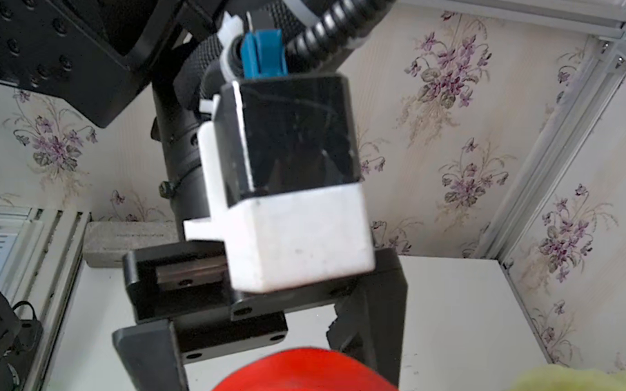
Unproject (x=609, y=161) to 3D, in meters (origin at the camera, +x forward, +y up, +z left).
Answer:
(0.691, 0.040, -0.419)

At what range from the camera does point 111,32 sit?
197 mm

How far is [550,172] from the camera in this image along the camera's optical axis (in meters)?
0.776

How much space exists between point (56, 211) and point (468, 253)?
73.7 centimetres

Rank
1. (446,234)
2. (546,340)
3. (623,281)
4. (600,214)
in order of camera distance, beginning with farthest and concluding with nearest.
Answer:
1. (446,234)
2. (546,340)
3. (600,214)
4. (623,281)

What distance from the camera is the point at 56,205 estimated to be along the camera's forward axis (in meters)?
0.742

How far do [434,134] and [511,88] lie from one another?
0.119m

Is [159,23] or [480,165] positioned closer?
[159,23]

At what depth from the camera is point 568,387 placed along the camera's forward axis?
0.962 ft

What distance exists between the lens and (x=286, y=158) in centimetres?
10.7

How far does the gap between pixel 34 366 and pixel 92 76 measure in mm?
477

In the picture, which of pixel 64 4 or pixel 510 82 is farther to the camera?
pixel 510 82

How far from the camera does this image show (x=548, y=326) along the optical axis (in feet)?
2.445

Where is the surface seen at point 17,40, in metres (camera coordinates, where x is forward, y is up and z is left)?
(0.199, 0.058, 0.122)

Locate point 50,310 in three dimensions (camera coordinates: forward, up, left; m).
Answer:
(0.598, -0.146, 0.354)

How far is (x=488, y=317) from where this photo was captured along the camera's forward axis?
2.460 feet

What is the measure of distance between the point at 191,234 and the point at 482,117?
653mm

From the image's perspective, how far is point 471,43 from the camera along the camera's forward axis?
678 millimetres

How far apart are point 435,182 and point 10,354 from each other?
26.21 inches

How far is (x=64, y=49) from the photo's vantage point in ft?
0.647

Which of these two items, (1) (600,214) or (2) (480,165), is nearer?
(1) (600,214)

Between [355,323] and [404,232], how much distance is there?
681 millimetres

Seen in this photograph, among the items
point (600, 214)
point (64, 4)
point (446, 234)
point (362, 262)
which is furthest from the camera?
point (446, 234)
